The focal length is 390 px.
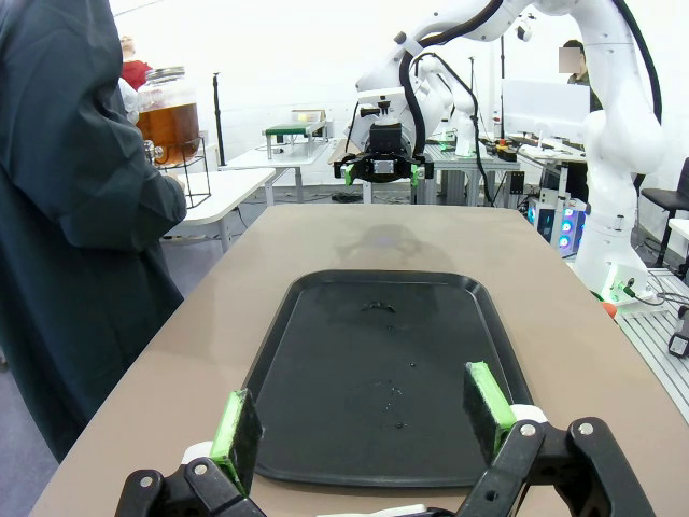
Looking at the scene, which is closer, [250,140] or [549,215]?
[549,215]

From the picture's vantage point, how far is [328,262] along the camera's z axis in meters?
0.617

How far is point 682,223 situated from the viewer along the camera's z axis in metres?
0.865

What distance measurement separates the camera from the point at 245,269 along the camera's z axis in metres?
0.606

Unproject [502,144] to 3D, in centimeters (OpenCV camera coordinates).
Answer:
(106.0, -81.3, 241.4)

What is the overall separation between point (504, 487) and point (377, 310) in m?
0.413

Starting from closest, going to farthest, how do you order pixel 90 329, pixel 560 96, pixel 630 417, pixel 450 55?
pixel 630 417 < pixel 90 329 < pixel 560 96 < pixel 450 55

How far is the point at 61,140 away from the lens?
0.317 meters

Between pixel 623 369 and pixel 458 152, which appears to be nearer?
pixel 623 369

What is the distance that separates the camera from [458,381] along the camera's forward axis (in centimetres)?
36.1

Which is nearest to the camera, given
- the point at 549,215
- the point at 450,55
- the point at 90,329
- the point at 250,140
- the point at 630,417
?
the point at 630,417

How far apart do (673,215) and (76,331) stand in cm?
315.0

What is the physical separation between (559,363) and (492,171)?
205.5 centimetres

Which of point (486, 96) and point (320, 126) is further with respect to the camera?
point (486, 96)

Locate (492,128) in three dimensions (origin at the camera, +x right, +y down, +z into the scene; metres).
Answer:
(1.130, -1.048, 2.736)

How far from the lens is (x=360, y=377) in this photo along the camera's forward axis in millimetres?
376

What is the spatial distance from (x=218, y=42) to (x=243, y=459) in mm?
3742

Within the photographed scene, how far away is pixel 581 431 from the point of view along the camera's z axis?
0.088 m

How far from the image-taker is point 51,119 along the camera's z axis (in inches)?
12.00

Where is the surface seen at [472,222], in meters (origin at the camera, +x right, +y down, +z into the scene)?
(0.258, -0.087, 0.765)

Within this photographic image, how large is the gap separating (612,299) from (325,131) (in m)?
2.459

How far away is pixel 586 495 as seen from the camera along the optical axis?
0.251ft

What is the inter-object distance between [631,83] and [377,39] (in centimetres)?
288.7
